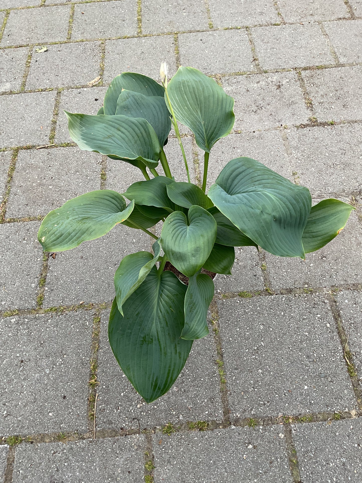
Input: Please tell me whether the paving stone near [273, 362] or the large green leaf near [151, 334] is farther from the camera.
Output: The paving stone is further away.
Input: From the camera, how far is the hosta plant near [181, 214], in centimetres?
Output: Depth: 82.8 cm.
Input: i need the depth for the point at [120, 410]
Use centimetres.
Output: Around 94.5 cm.
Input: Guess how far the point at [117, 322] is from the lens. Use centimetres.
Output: Close to 83.9 cm.
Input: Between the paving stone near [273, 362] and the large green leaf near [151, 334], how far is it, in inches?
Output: I get 9.9 in.
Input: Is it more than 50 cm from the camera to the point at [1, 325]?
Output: yes
